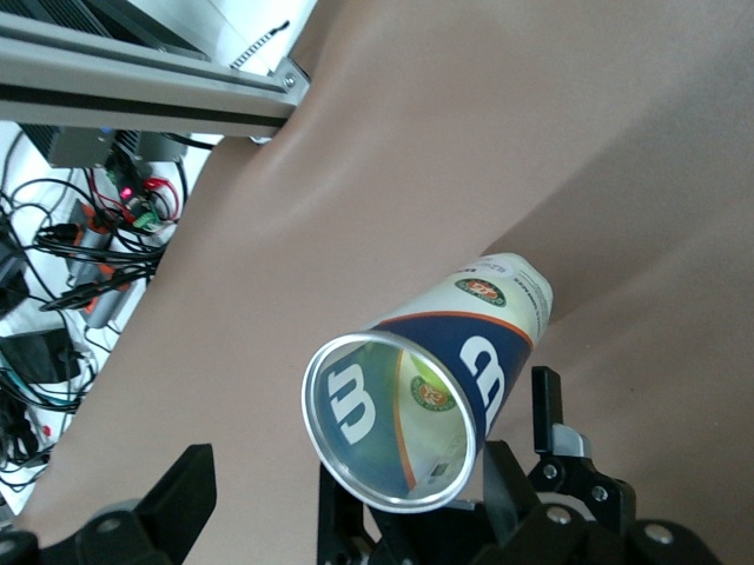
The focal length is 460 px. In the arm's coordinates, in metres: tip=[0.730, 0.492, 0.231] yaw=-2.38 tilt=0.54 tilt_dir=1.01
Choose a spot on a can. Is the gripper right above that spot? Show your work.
Can: pixel (404, 394)
Where the gripper would land: (407, 396)
Offset right in the image ≈ -0.002 m
Offset up in the image ≈ -0.001 m
Image right, in the arm's axes = (cos(yaw), sin(yaw)) = (cos(-2.38), sin(-2.38)) = (-0.724, -0.690)
Image up, in the arm's axes = (-sin(yaw), cos(yaw)) = (0.690, -0.724)
Move = offset right × image right + offset up × image up = -0.002 × (-0.724, -0.690) + (-0.001) × (0.690, -0.724) = (0.001, 0.002) m
Goal = tip + move = (0.730, 0.492) + (0.001, 0.002) = (0.731, 0.494) m
Distance to move = √(0.001² + 0.002²) = 0.002 m
Lined up (within 0.02 m)? 0.002 < 0.02, so yes
